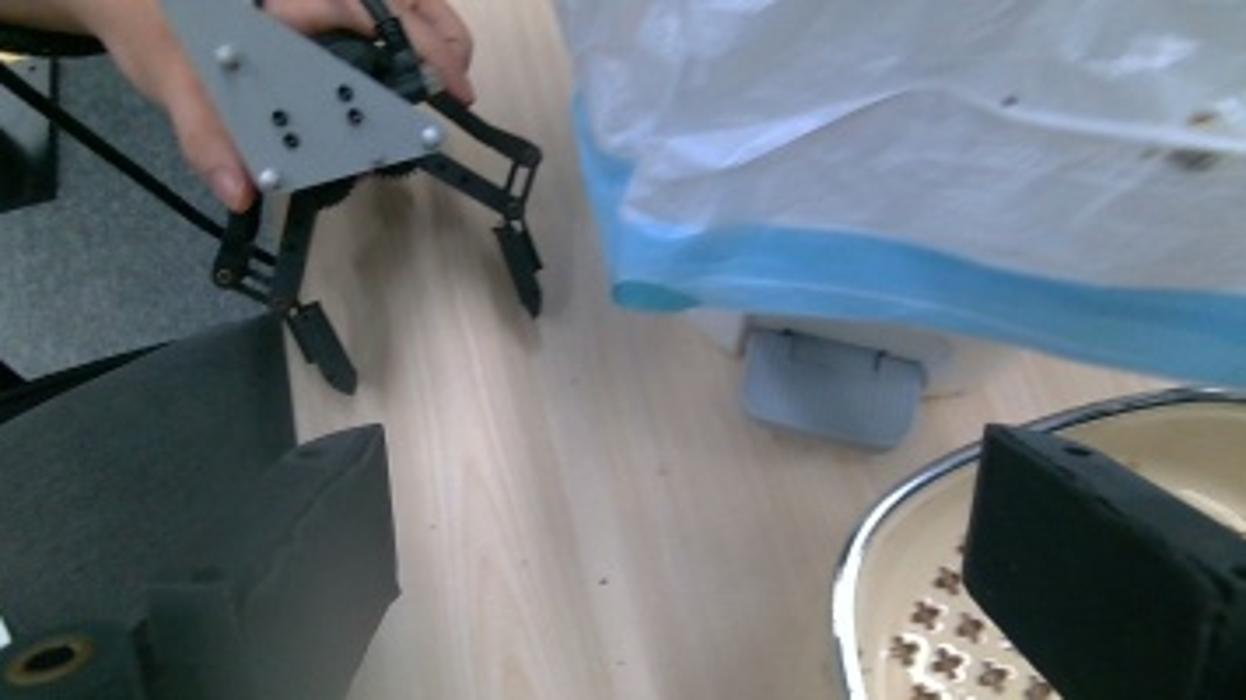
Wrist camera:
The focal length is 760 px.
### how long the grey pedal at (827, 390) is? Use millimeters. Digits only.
65

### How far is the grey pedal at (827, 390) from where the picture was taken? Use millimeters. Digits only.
297

